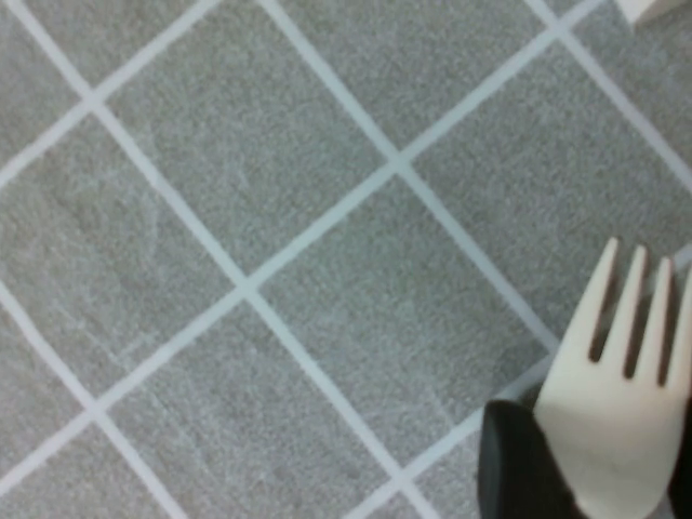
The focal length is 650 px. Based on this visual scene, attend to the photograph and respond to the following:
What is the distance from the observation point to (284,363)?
129 millimetres

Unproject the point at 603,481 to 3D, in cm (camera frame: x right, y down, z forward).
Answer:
(4.4, 3.5, 11.1)

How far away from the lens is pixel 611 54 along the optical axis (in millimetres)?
126

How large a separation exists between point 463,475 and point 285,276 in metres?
0.052

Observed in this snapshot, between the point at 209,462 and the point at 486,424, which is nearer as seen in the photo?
the point at 486,424

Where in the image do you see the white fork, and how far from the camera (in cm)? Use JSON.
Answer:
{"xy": [623, 380], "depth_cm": 11.6}

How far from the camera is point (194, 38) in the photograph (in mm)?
130

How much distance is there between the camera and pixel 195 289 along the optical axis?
13.0cm

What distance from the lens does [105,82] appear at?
131 millimetres

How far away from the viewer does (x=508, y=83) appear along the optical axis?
0.127 metres

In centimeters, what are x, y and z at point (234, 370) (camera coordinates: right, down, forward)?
(-2.2, 1.9, 12.9)

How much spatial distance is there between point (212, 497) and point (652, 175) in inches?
4.14

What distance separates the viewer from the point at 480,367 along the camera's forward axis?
0.127 metres

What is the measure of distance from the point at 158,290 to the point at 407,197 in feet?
0.172

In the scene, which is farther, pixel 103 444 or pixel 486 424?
pixel 103 444

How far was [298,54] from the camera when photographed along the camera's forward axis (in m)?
0.129

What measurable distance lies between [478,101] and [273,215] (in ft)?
0.150
